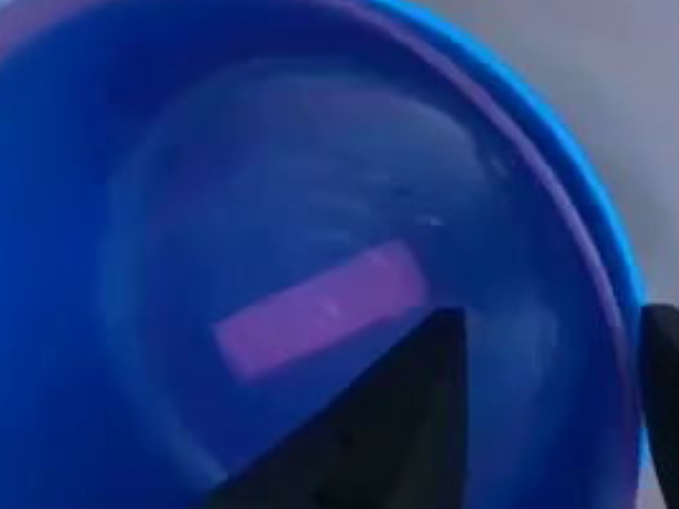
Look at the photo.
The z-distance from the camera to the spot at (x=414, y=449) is 0.068 m.
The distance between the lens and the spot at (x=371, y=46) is 0.122 m.
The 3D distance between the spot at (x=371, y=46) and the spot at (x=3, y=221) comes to 0.069 m.
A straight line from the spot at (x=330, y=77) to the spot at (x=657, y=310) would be 0.064 m long.
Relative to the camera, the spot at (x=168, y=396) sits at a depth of 0.164 m.
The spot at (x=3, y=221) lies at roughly 0.147 m from the camera.
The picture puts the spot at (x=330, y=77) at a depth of 0.134 m.
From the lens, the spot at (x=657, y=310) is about 0.099 m away.
